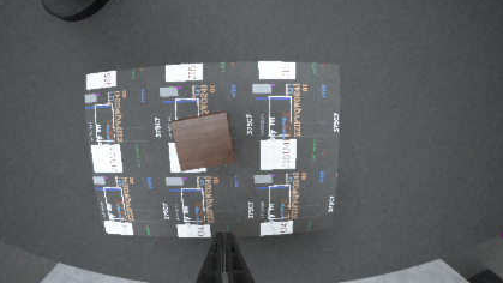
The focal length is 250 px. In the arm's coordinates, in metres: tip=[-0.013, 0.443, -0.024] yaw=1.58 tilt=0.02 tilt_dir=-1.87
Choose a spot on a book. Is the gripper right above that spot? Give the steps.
Book: pixel (226, 198)
Where the gripper would land: (224, 210)
Offset right in the picture ≈ 0.001 m
Offset up in the picture ≈ 0.011 m
Picture right, in the arm's axes = (cos(yaw), sin(yaw)) = (cos(1.58), sin(1.58)) = (-0.009, 1.000)
Picture up, in the arm's axes = (-sin(yaw), cos(yaw)) = (-1.000, -0.009)
Move = offset right × picture right + offset up × picture up = 0.001 × (-0.009, 1.000) + 0.011 × (-1.000, -0.009) = (-0.011, 0.001) m
Target = tip + move = (-0.013, 0.443) + (-0.011, 0.001) = (-0.024, 0.444) m
Length of the move = √((-0.011)² + 0.001²) = 0.011 m
Lined up (within 0.02 m)? 0.011 < 0.02, so yes
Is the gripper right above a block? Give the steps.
Block: pixel (203, 141)
Where the gripper would land: (224, 210)
Offset right in the picture ≈ -0.013 m
Offset up in the picture ≈ 0.060 m
Picture right, in the arm's axes = (cos(yaw), sin(yaw)) = (cos(1.58), sin(1.58)) = (-0.009, 1.000)
Picture up, in the arm's axes = (-sin(yaw), cos(yaw)) = (-1.000, -0.009)
Move = offset right × picture right + offset up × picture up = -0.013 × (-0.009, 1.000) + 0.060 × (-1.000, -0.009) = (-0.060, -0.014) m
Target = tip + move = (-0.013, 0.443) + (-0.060, -0.014) = (-0.073, 0.429) m
Length of the move = √((-0.060)² + (-0.014)²) = 0.062 m
Lined up (within 0.02 m)? 0.062 ≥ 0.02, so no
